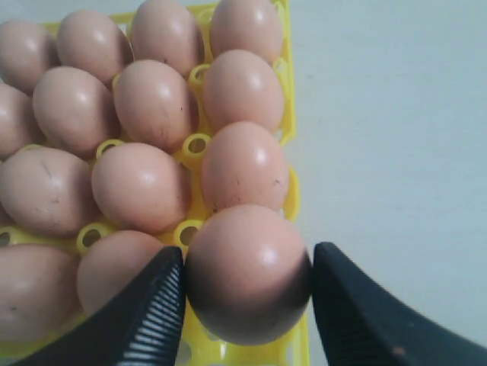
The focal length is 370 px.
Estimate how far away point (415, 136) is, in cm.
22.7
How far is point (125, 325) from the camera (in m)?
0.07
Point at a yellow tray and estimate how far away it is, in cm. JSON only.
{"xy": [202, 350], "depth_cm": 15.2}
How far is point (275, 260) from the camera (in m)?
0.11
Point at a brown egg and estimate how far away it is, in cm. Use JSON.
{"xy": [156, 106], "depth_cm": 18.2}
